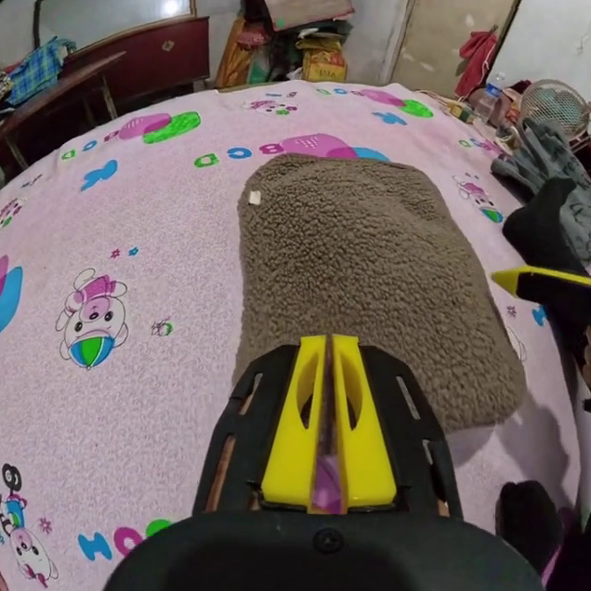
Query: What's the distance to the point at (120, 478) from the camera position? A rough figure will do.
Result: 18 centimeters
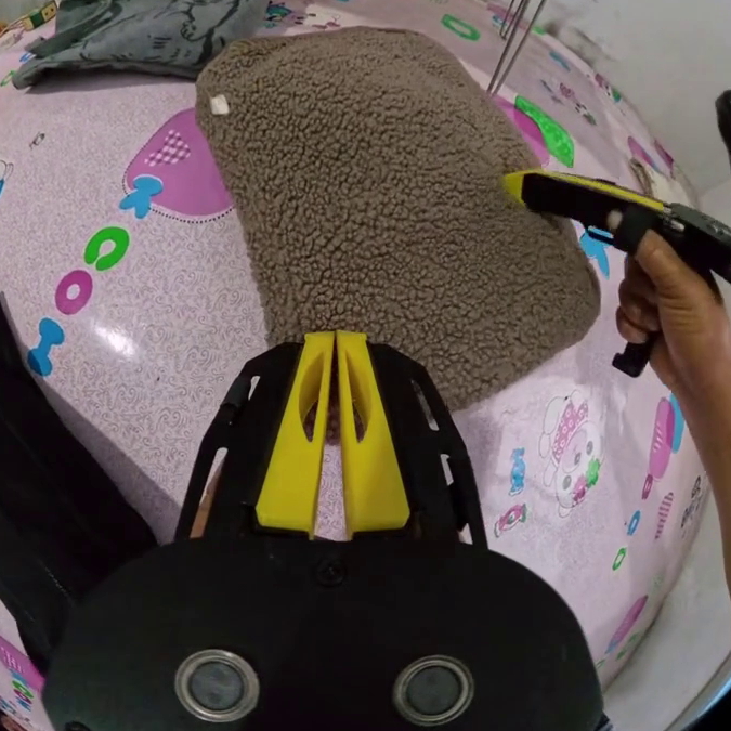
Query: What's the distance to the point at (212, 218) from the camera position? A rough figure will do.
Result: 20 centimeters
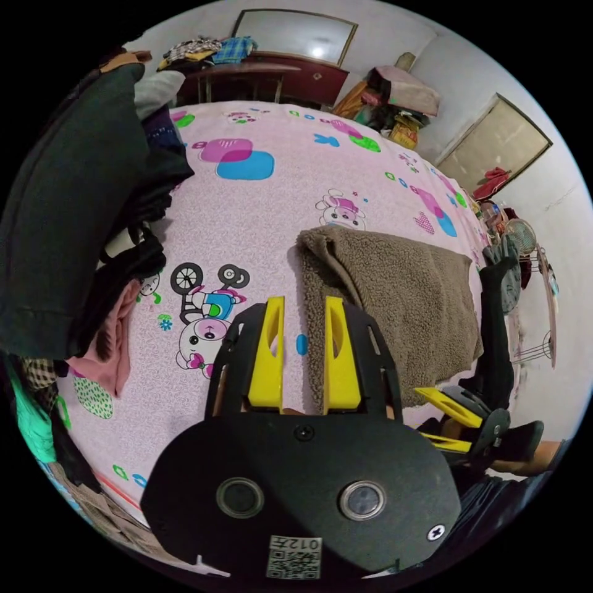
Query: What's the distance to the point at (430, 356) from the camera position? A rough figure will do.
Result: 26 centimeters
